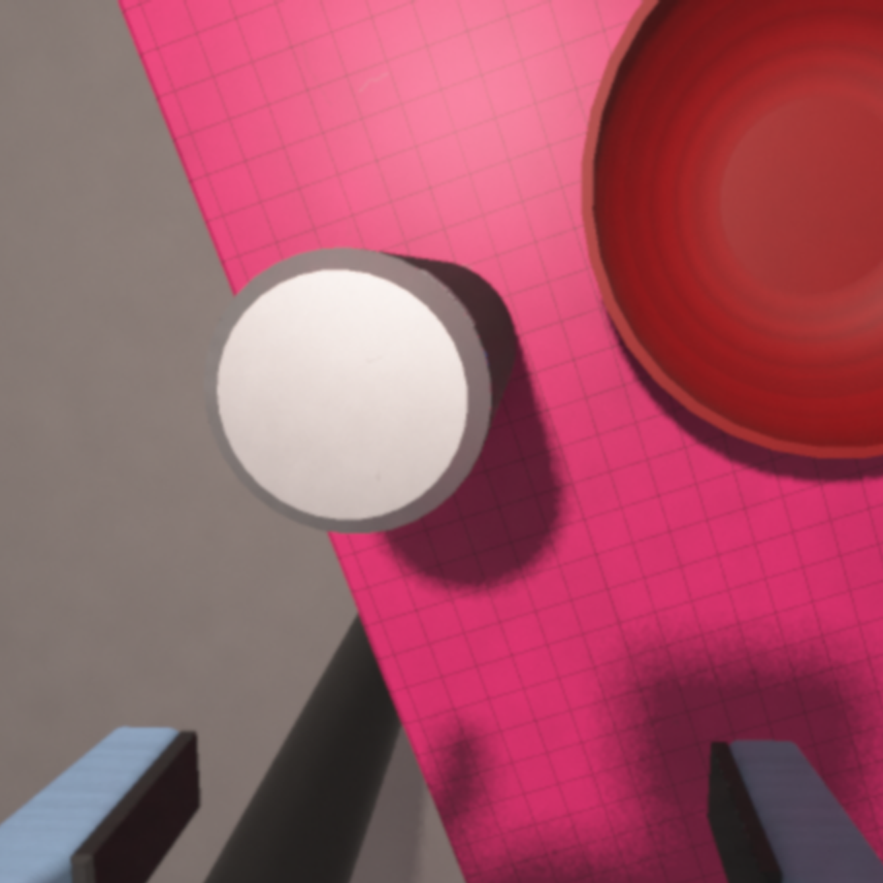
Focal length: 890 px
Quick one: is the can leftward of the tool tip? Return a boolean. true
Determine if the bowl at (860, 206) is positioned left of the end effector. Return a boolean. false
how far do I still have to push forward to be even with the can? 0.065 m
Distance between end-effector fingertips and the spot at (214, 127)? 0.243 m
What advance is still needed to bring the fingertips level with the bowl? 0.193 m
